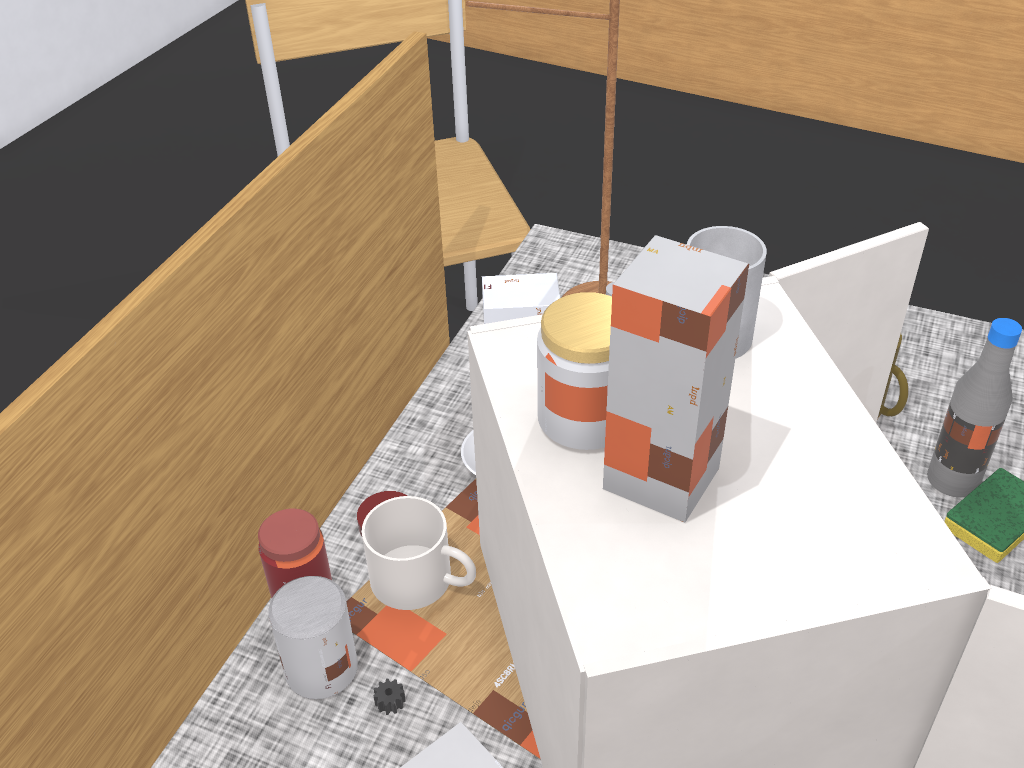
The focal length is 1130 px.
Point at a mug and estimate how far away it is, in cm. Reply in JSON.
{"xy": [408, 538], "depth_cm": 125.8}
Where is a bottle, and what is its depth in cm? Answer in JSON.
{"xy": [975, 415], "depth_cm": 122.6}
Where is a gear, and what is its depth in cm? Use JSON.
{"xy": [389, 696], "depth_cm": 110.9}
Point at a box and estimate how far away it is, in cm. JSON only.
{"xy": [671, 373], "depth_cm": 79.1}
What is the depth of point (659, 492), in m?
0.873
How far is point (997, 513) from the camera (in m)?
1.257
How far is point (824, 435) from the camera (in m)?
0.948
